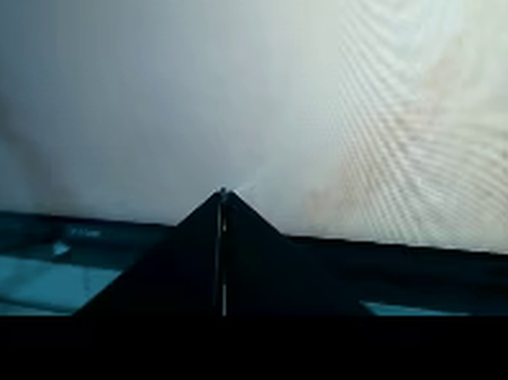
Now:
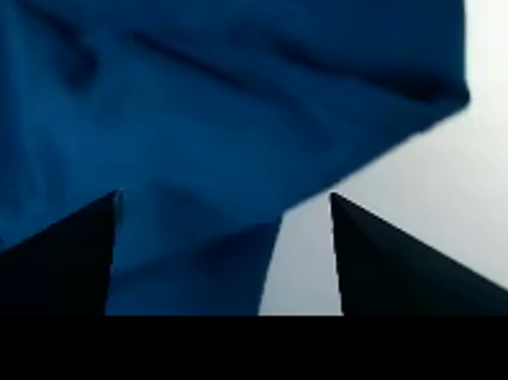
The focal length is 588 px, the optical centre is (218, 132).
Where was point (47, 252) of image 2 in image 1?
on the gripper
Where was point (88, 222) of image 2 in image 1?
on the gripper
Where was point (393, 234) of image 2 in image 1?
on the gripper
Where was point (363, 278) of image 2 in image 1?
on the gripper
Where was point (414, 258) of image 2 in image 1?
on the gripper
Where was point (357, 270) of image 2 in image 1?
on the gripper
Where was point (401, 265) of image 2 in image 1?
on the gripper
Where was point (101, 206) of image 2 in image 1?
on the gripper
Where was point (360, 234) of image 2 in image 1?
on the gripper
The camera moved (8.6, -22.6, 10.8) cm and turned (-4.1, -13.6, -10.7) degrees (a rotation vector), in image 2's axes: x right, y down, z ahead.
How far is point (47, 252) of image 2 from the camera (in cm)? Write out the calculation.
Match in image 1: it moves with the camera, so can't triangulate
Estimated depth ≈ 14.6 cm
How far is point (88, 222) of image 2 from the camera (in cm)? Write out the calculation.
Match in image 1: it moves with the camera, so can't triangulate
Estimated depth ≈ 16.7 cm
